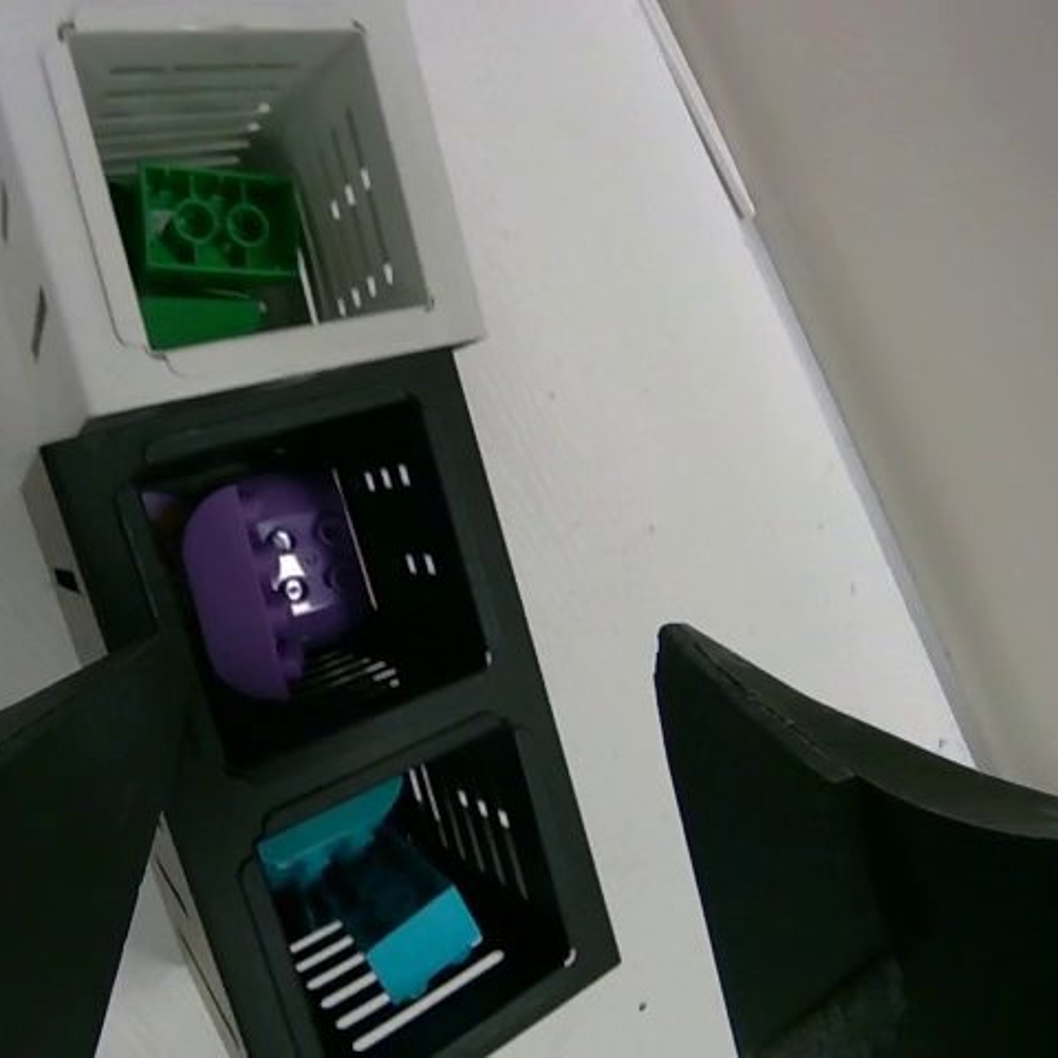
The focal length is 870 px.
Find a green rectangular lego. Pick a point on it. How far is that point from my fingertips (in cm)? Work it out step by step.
Where the fingertips would meet: at (419, 648), depth: about 14.9 cm
Green rectangular lego: at (212, 225), depth: about 26.3 cm
Forward = object depth - fingertip depth = 26.3 - 14.9 = 11.4 cm
Right of the fingertips: about -6.7 cm
Down from the fingertips: about -11.3 cm
Straight-line distance = sqrt(forward^2 + right^2 + down^2) = sqrt(11.4^2 + (-6.7)^2 + (-11.3)^2) = 17.4 cm
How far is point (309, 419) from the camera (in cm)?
21.6
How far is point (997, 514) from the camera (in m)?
0.485
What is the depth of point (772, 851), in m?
0.096
